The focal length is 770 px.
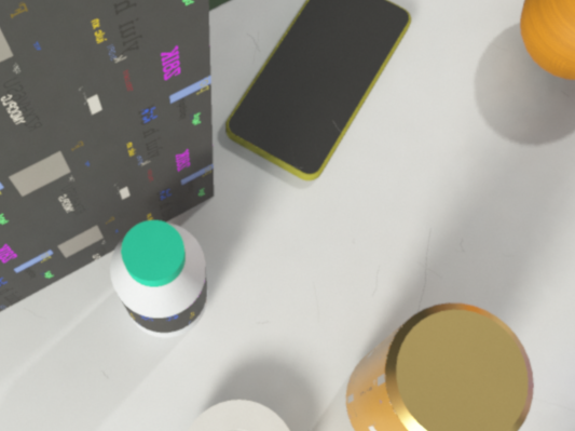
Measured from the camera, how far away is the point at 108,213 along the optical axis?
410 millimetres

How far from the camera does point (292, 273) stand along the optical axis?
1.549 feet

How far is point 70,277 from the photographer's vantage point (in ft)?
1.511

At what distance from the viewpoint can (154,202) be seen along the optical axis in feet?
1.426

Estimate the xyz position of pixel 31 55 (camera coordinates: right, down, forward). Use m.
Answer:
(-0.084, -0.053, 0.254)

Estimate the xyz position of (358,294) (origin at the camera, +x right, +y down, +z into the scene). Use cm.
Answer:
(4.3, 4.8, 47.1)

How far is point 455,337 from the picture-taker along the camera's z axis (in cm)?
34.3

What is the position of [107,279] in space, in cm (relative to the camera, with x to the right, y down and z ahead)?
(-10.8, 3.8, 46.2)

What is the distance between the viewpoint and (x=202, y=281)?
395 mm

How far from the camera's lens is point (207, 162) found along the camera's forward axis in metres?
0.427

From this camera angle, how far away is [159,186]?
1.368 ft

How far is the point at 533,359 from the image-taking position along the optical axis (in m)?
0.467
